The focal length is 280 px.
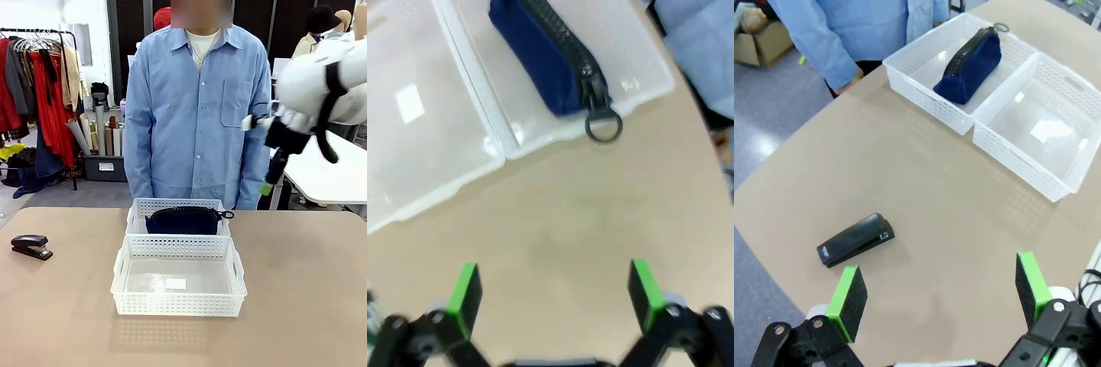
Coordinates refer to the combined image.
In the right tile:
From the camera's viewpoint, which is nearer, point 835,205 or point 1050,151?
point 835,205

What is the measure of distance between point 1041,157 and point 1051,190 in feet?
0.297

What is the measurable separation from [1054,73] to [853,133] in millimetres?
467

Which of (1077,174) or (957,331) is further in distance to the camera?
(1077,174)

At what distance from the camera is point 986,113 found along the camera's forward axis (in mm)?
483

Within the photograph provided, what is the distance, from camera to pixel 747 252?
4.432 ft

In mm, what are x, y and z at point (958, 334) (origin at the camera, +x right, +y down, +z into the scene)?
(63, 230, 377)

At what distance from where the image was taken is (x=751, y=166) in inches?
61.56

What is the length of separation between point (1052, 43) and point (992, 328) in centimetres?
76.5

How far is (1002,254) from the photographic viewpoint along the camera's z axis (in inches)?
16.99

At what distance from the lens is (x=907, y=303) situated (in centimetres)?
39.7

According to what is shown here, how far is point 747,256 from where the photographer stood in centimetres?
134.2

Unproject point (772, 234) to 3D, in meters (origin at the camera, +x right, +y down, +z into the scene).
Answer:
(-0.253, 0.088, 0.436)

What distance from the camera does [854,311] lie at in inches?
4.42

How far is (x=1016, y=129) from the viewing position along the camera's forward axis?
537 millimetres

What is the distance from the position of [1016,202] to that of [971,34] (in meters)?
0.448

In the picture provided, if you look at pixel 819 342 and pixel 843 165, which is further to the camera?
pixel 843 165

